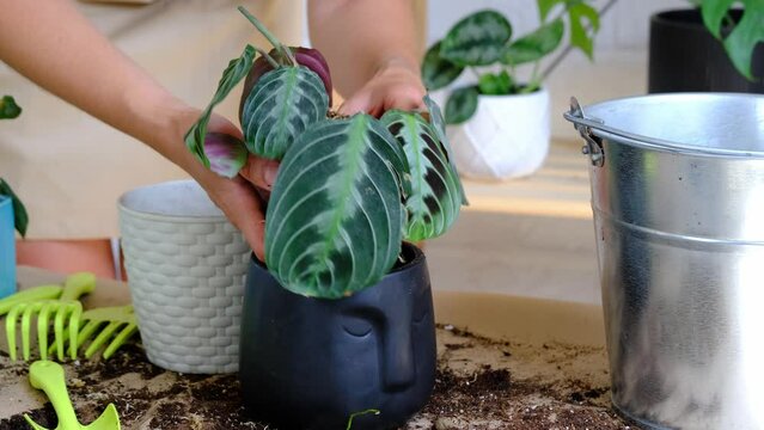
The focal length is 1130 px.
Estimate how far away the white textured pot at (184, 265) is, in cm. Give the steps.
Edges: (176, 180), (208, 373)
Actual span ≈ 15.9 cm
Apparent span = √((208 − 176)² + (373 − 180)²) = 196 px
Depth = focal length × actual span / apparent span = 1130 × 15.9 / 196 = 91.7 cm
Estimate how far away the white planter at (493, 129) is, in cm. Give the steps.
Edges: (447, 132), (551, 132)
Actual span ≈ 20.3 cm
Apparent span = 551 − 447 = 104 px
Depth = focal length × actual span / apparent span = 1130 × 20.3 / 104 = 220.6 cm
